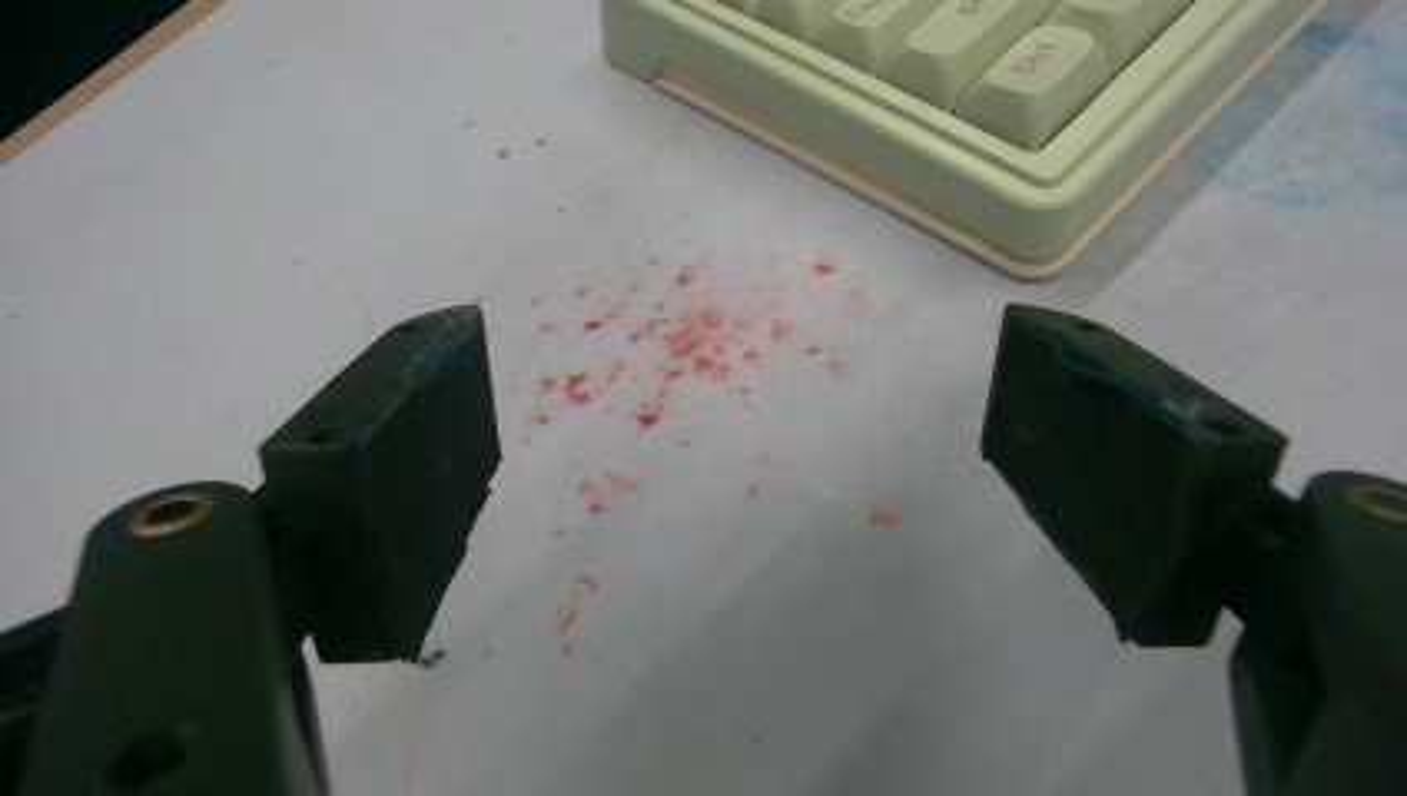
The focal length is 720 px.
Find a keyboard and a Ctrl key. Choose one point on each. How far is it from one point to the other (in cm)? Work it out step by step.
Keyboard: pixel (993, 114), depth ≈ 13.1 cm
Ctrl key: pixel (1046, 74), depth ≈ 12.7 cm
Gap across the image ≈ 1.0 cm
Depth gap = 13.1 − 12.7 = 0.4 cm
Straight-line distance = √(gap across the image² + depth gap²) = √(1.0² + 0.4²) = 1.1 cm
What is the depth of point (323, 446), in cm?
7.1
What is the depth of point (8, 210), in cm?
29.3
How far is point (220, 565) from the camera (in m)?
0.064
